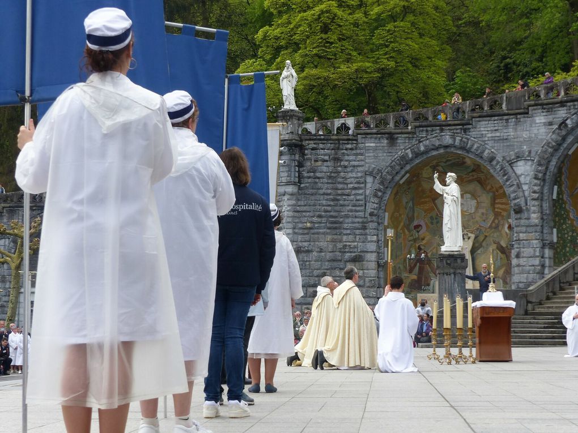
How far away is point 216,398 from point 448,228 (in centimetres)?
1854

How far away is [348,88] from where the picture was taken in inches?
1391

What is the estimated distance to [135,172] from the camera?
3949 mm

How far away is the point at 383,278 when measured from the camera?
29.1 meters

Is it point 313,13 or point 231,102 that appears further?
point 313,13

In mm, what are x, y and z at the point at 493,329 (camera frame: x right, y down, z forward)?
(3627, 2002, 14945)

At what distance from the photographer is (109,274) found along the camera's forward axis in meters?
3.75

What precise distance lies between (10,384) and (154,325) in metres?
10.7

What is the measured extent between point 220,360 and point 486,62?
115 feet

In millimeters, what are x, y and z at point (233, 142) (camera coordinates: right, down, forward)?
(-754, -995, 11367)

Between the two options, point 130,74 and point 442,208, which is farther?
point 442,208

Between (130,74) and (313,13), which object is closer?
(130,74)

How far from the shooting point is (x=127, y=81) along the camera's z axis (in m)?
4.11

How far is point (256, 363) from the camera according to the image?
9.12 metres

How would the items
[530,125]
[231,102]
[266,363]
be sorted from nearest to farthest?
[266,363] → [231,102] → [530,125]

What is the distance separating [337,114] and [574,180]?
11.9m

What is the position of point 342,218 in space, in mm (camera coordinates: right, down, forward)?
(1857, 59, 29188)

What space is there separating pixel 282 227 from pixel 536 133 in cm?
898

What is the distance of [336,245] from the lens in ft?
95.2

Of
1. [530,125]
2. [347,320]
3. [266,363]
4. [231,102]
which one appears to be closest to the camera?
[266,363]

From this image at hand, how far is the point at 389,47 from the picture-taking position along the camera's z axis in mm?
34844

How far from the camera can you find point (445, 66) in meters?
36.1

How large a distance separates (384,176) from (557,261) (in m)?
6.38
